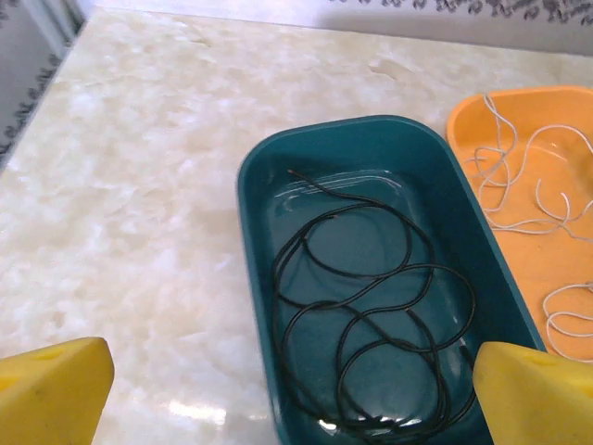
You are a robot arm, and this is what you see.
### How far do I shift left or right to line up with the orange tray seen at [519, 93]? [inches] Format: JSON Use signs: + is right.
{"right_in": 7.5}

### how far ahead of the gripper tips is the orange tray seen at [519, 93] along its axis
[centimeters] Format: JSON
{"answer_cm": 25.5}

